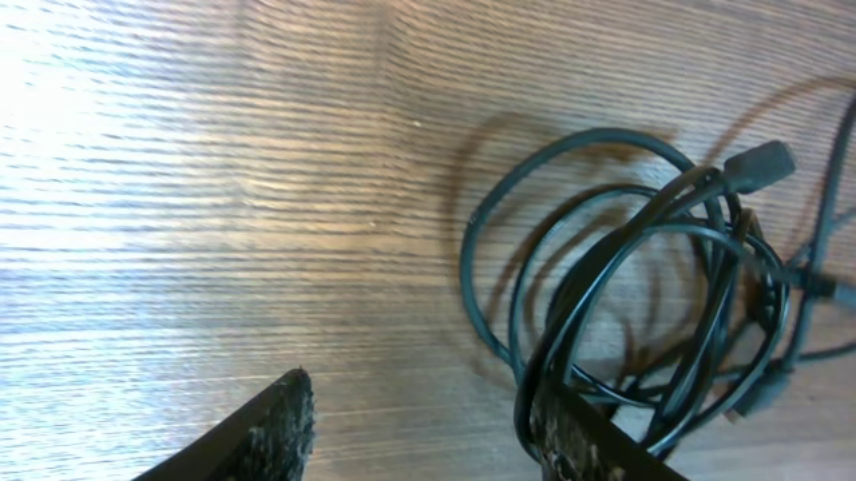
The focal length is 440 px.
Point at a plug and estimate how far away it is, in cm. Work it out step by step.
Position in the image: (763, 166)
Opposite edges: (726, 181), (791, 154)
Size in the image = sqrt((791 - 726)^2 + (181 - 154)^2) = 70 px
True size: about 2.1 cm
Depth = focal length * true size / size in the image = 440 * 2.1 / 70 = 13.2 cm
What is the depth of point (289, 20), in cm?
11.4
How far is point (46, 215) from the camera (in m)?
0.109
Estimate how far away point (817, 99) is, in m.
0.170
